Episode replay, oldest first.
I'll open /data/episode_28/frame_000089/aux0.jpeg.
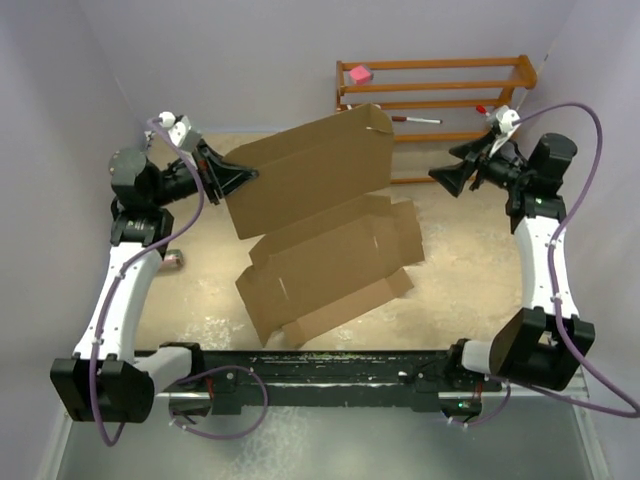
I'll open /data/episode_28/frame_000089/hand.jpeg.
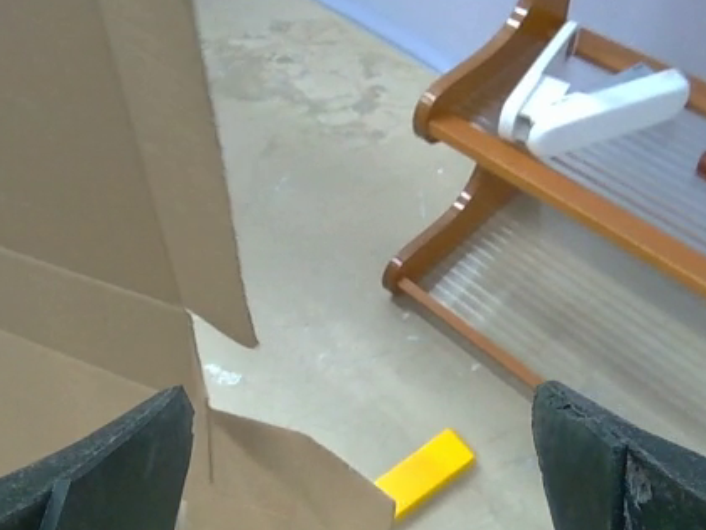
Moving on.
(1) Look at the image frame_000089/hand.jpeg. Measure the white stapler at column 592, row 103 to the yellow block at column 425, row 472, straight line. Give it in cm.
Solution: ~25.7 cm
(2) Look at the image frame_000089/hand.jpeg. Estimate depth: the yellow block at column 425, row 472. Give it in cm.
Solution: ~43.8 cm
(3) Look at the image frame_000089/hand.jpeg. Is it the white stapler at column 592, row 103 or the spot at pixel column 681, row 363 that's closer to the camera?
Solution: the white stapler at column 592, row 103
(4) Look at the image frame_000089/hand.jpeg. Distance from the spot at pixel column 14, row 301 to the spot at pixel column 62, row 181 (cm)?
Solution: ~11.3 cm
